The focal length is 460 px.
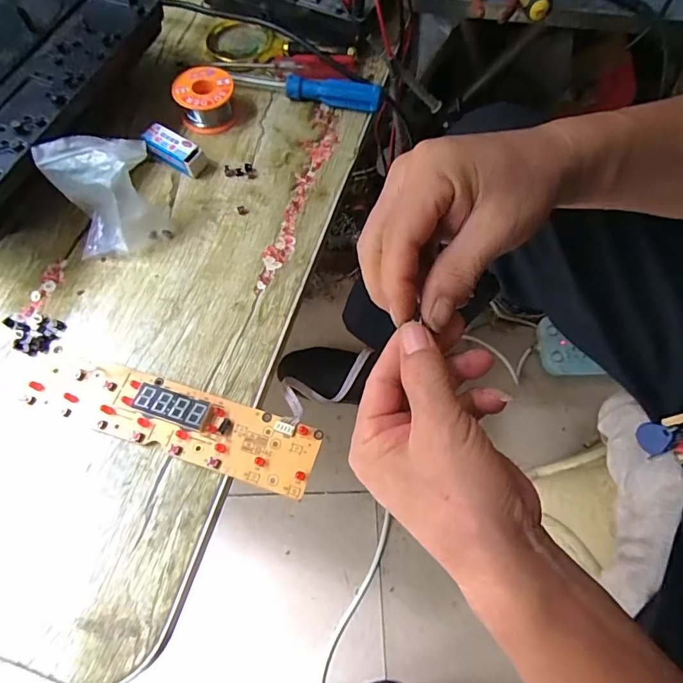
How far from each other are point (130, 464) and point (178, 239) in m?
0.18

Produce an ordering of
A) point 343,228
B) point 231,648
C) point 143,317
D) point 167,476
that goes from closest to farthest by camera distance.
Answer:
point 167,476 → point 143,317 → point 231,648 → point 343,228

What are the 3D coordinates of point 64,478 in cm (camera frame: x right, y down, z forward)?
(-18.2, 9.0, 30.2)

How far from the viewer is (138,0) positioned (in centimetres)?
41.2

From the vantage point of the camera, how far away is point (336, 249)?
2.819 feet

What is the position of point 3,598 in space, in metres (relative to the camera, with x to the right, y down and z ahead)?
(-0.201, 0.153, 0.274)

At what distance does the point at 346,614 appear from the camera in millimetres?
680

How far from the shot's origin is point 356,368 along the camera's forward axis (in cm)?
41.2

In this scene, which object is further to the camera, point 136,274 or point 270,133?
point 270,133

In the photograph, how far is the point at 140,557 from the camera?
28.5cm

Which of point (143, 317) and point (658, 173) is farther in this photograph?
point (143, 317)

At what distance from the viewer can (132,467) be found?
30.6 cm

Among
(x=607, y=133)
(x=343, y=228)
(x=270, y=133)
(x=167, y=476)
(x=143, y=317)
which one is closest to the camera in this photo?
(x=607, y=133)

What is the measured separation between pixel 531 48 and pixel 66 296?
82.3cm

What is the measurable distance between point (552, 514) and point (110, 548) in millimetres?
582

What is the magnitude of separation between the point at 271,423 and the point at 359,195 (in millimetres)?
613

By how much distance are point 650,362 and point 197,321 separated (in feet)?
1.27

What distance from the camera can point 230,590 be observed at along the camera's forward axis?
69.3 cm

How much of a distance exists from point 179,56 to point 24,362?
1.117ft

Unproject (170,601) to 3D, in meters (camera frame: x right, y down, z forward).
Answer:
(-0.102, 0.155, 0.275)

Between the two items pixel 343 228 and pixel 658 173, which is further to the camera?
pixel 343 228

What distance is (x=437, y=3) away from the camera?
0.55 m

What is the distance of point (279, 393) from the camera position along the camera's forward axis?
0.74 m
